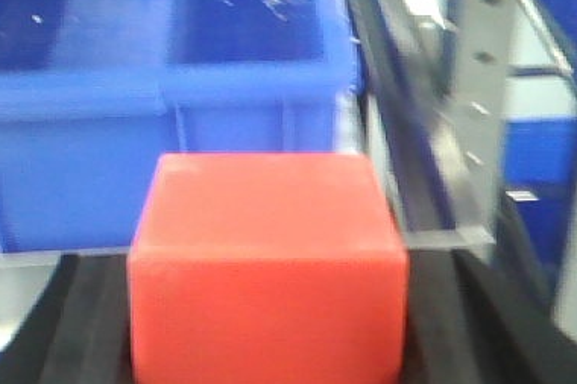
tool tip to the red block at (268, 261), distance please
Give it in cm.

3.6 centimeters

